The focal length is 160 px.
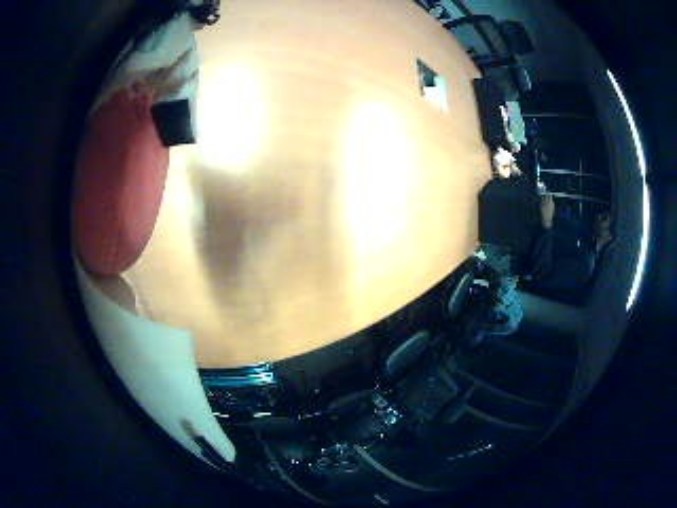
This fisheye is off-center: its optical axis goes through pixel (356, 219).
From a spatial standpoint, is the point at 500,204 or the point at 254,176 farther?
the point at 500,204

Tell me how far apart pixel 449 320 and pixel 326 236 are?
6.399 ft

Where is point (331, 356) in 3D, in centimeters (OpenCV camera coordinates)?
(-26.6, 141.2, 126.0)

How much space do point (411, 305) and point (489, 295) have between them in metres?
0.974

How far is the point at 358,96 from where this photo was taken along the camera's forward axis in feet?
0.872

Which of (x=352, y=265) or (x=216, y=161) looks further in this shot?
(x=352, y=265)

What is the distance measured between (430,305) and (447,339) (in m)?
0.678

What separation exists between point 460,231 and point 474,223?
19.7cm

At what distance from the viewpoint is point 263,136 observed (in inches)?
7.71

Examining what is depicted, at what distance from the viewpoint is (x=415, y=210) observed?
39.4cm

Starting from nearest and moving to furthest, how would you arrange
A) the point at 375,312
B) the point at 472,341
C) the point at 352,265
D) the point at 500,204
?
the point at 352,265
the point at 375,312
the point at 500,204
the point at 472,341

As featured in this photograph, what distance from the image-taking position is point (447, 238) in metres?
0.515

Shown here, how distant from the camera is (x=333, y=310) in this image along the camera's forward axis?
30.1 centimetres

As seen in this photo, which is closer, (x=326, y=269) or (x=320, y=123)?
(x=320, y=123)

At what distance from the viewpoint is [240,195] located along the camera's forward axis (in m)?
0.192

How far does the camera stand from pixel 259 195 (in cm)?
20.7

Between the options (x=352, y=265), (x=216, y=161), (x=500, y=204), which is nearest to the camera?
(x=216, y=161)

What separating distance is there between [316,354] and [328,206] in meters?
1.637

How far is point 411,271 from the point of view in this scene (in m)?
0.424

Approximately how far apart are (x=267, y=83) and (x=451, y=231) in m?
0.655

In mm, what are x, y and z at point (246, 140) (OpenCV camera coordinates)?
(-159, -109, 184)

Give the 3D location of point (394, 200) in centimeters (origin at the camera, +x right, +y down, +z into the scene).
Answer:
(8.3, -3.8, 34.9)

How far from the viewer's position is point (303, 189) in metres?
0.241
